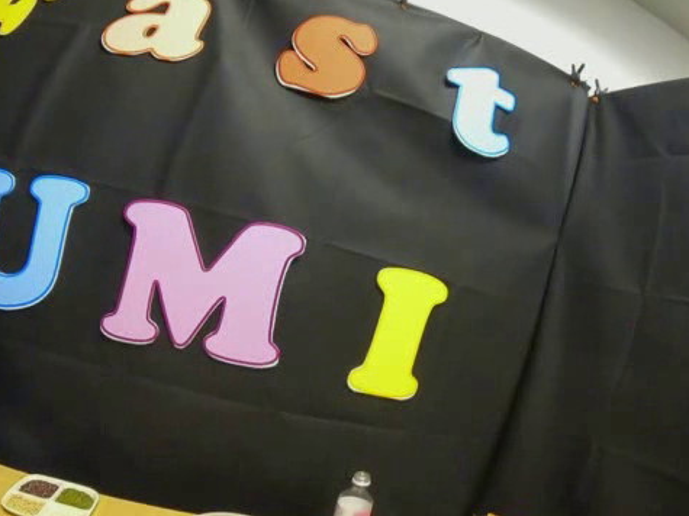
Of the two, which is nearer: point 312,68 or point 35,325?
point 35,325

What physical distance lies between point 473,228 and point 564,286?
281 millimetres

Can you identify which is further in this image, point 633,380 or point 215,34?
point 215,34

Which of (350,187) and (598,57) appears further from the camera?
(598,57)

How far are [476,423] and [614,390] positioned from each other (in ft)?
1.080

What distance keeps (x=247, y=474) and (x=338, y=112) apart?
87.7 centimetres

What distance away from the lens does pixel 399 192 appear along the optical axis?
0.978 m

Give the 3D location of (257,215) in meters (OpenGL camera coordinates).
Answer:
(-0.168, 0.096, -0.891)

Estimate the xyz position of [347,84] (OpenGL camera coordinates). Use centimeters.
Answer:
(0.4, 44.3, -97.9)

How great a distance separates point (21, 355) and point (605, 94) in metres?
1.648

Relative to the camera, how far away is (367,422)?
900 millimetres

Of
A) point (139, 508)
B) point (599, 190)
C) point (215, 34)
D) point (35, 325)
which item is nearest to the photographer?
point (139, 508)

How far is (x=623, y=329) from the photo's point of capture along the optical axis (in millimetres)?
854

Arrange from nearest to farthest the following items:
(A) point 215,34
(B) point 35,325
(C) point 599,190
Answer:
(B) point 35,325, (A) point 215,34, (C) point 599,190

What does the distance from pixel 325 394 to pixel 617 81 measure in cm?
145.9

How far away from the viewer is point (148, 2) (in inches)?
33.83

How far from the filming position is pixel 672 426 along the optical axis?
66.3 centimetres

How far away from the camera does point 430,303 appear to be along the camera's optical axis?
0.965 metres

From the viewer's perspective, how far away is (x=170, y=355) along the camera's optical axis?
32.31 inches

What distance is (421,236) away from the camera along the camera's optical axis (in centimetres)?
97.7

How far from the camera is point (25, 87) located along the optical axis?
759 millimetres

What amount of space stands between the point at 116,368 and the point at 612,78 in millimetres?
1715

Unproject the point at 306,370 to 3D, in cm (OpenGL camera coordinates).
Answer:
(-7.4, -24.7, -88.1)
